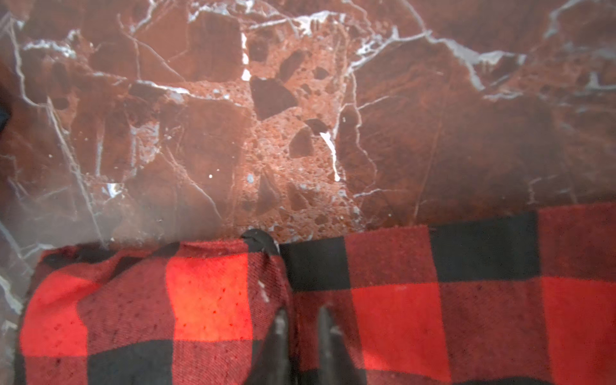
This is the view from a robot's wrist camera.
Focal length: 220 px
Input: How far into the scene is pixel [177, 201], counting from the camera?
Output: Looks like 5.6 in.
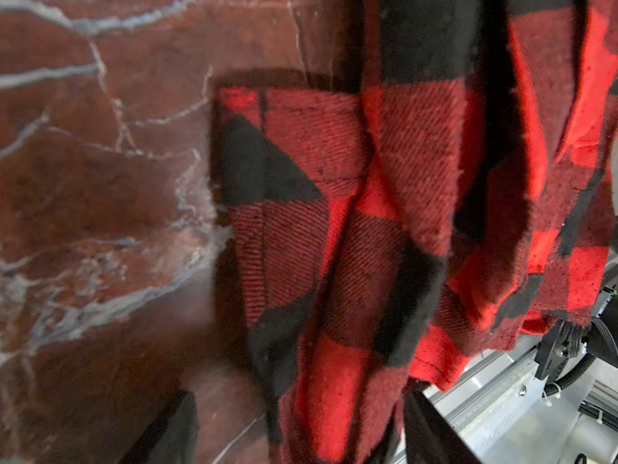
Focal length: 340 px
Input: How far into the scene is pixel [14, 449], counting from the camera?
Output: Looks like 3.0 in.
